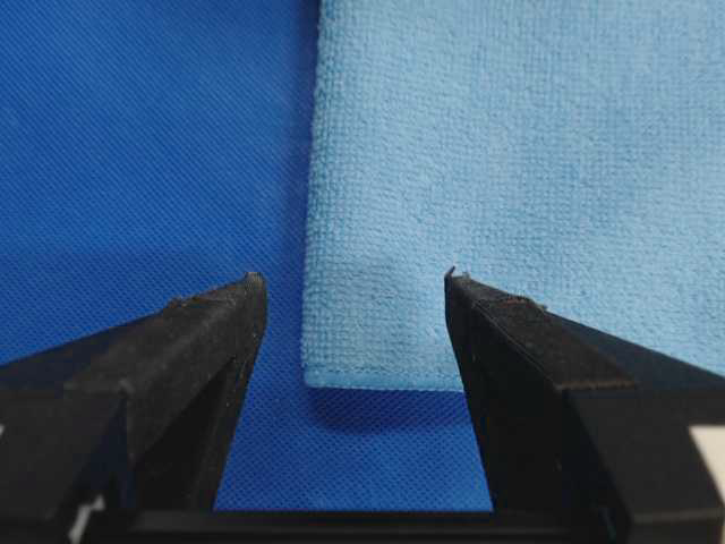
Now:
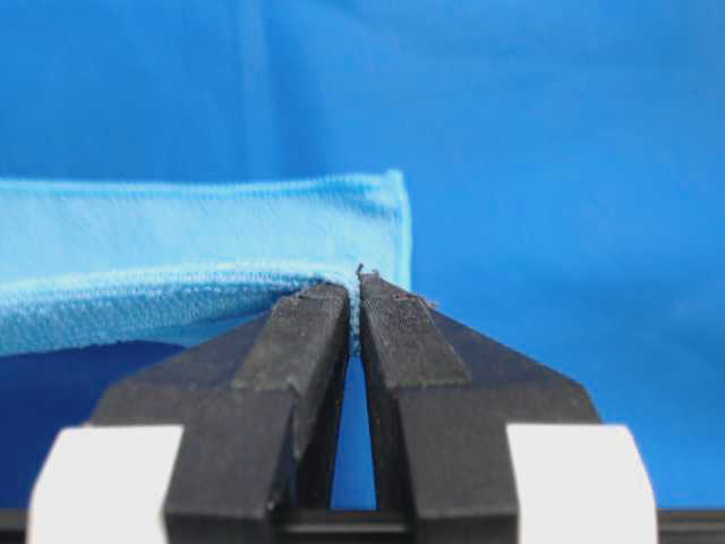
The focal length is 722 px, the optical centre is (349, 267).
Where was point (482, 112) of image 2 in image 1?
out of view
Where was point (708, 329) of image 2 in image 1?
out of view
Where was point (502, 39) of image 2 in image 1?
out of view
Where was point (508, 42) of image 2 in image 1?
out of view
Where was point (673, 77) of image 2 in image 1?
out of view
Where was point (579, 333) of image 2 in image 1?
out of view
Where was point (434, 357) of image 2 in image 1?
on the gripper
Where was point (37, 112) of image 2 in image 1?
out of view
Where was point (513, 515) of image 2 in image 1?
on the gripper
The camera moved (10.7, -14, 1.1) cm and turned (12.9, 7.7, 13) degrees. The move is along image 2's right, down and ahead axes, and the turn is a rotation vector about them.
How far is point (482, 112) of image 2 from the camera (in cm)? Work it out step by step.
Same point in image 1: out of view, so can't triangulate
Depth by eye ≈ 27.9 cm
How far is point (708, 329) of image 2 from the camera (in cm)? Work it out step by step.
Same point in image 1: out of view, so can't triangulate
Depth by eye ≈ 25.3 cm
